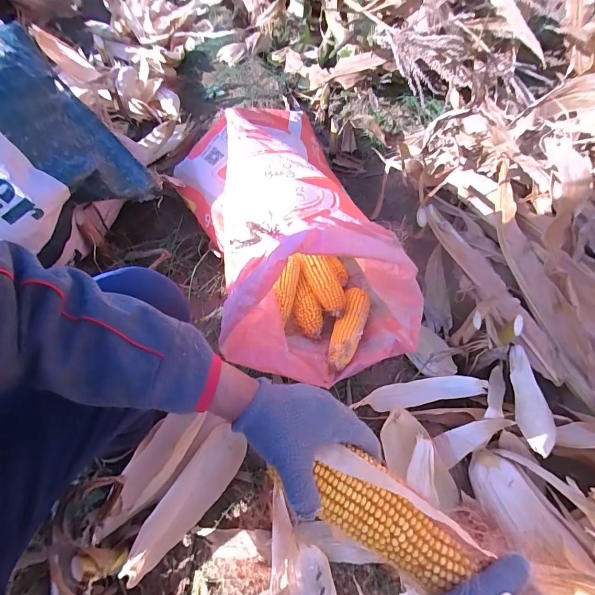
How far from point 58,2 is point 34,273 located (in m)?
2.695

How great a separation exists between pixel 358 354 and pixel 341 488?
392 mm

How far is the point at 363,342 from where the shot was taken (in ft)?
2.318

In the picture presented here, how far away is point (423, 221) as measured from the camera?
79.1 cm

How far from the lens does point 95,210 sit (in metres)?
0.786

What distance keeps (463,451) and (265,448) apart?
0.455 m

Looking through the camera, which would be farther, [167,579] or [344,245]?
[167,579]

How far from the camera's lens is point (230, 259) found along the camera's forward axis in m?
0.830

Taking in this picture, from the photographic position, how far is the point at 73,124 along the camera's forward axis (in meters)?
0.736

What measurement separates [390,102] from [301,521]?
4.377 feet

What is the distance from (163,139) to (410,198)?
79.5cm

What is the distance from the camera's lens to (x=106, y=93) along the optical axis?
1.263 meters

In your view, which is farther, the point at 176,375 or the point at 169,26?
the point at 169,26

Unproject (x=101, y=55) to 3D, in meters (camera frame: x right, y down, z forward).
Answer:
(-0.858, -1.057, 1.491)

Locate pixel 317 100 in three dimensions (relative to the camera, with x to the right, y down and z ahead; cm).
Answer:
(7.5, -75.6, 131.1)

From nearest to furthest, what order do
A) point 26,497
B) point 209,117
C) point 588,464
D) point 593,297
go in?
1. point 26,497
2. point 593,297
3. point 588,464
4. point 209,117

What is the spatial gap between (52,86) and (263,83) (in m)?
0.926

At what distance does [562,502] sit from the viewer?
21.81 inches

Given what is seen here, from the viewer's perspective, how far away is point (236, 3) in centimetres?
191.7

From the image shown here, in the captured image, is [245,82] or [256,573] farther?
[245,82]

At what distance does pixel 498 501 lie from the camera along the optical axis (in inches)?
20.36

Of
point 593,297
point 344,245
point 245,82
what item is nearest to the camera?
point 344,245

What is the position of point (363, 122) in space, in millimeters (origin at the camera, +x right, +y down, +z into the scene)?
(197, -523, 1025)
